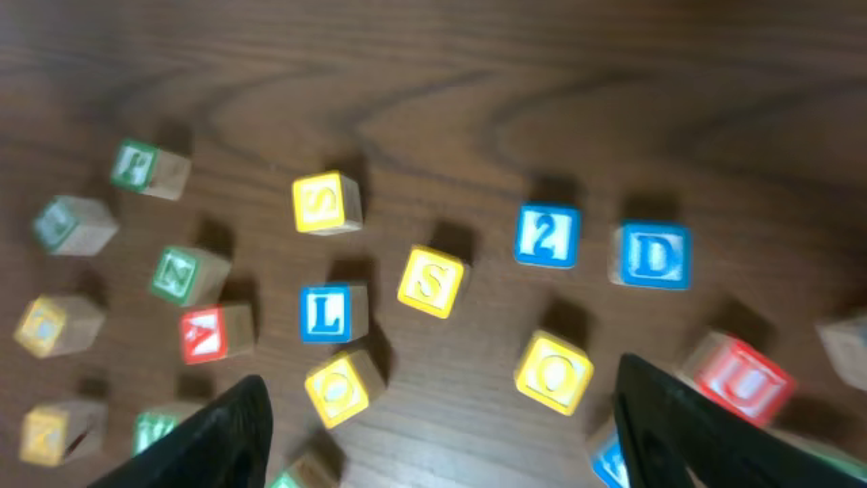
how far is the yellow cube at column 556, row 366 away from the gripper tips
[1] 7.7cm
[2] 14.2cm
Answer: 2
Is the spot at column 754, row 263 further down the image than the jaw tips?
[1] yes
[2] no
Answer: 2
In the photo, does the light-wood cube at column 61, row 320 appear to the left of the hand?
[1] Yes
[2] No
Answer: 1
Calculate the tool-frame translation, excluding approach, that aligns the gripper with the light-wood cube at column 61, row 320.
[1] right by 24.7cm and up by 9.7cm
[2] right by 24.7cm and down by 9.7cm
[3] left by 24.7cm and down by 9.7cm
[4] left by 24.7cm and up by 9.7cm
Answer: 3
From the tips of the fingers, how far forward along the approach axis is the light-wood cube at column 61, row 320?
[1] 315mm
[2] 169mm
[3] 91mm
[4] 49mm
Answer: 2
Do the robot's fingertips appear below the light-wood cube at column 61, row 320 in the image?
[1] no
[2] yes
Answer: 2
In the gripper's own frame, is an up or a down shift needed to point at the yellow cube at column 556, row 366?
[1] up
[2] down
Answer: 2
